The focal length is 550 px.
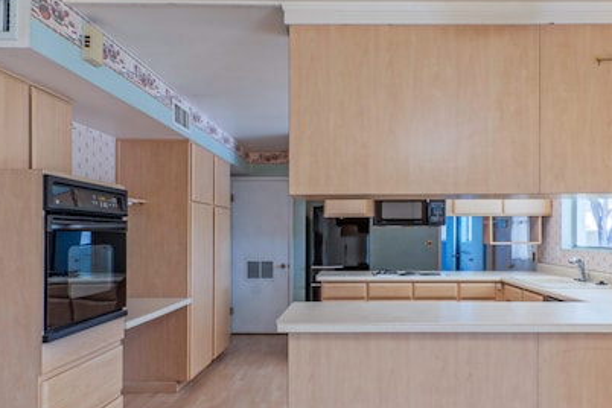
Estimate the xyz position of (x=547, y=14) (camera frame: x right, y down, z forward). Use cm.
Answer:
(112, -87, 250)

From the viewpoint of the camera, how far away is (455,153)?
8.28 ft

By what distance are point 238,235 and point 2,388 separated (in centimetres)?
458

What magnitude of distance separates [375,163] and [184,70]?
5.84 feet

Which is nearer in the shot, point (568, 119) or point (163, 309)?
point (568, 119)

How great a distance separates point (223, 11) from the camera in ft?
8.97

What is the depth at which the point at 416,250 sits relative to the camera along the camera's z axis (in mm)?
5688

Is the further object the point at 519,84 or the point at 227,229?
the point at 227,229

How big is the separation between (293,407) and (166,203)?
251 centimetres

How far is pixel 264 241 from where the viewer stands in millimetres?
6829

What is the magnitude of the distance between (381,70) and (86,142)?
244 centimetres

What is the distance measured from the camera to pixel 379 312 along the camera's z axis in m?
2.56

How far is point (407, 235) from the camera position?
5.72 meters

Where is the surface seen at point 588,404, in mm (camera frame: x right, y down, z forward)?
(1225, 868, 2207)

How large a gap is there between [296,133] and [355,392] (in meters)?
1.21

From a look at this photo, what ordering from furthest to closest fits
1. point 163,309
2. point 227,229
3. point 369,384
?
point 227,229 → point 163,309 → point 369,384

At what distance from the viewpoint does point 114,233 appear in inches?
120

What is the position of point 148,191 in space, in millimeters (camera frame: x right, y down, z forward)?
(-1232, -91, 4486)

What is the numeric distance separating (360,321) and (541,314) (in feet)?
2.92

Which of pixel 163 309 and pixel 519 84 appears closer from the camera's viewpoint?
pixel 519 84

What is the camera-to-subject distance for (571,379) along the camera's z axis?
2.23 m

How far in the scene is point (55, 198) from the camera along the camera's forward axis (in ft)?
7.97

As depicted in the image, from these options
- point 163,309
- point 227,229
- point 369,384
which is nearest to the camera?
point 369,384
